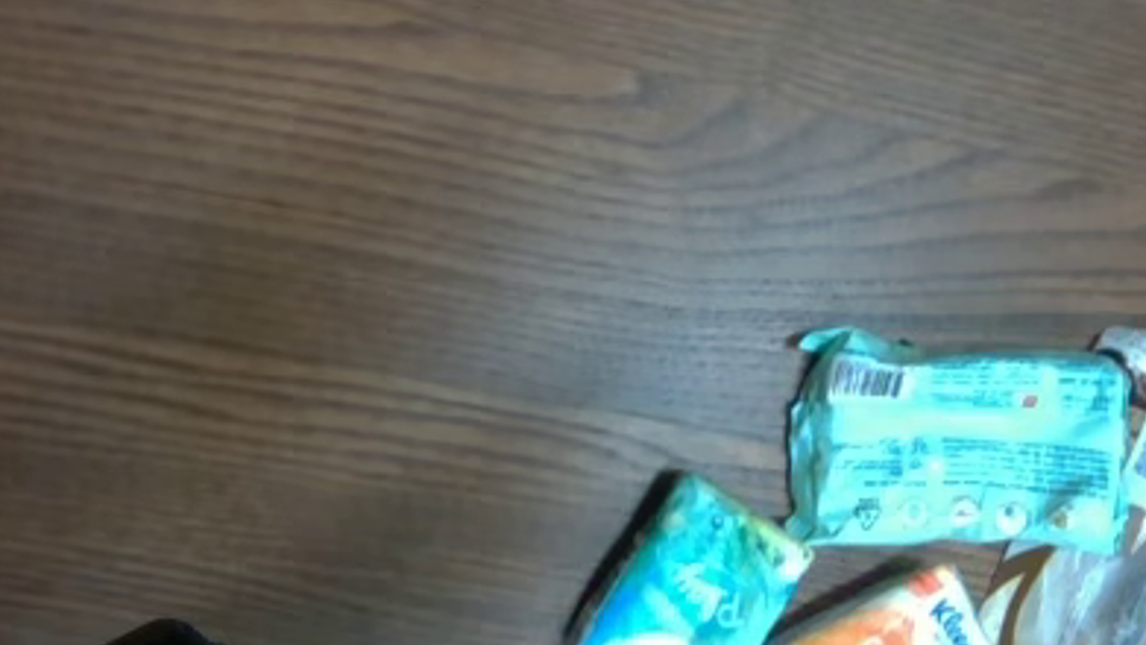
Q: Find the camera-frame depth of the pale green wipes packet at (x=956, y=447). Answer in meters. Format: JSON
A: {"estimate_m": 0.331}
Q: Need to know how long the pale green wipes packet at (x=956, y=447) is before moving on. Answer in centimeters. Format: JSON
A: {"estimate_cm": 11.5}
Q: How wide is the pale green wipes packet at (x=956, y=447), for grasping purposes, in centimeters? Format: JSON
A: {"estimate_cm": 6.4}
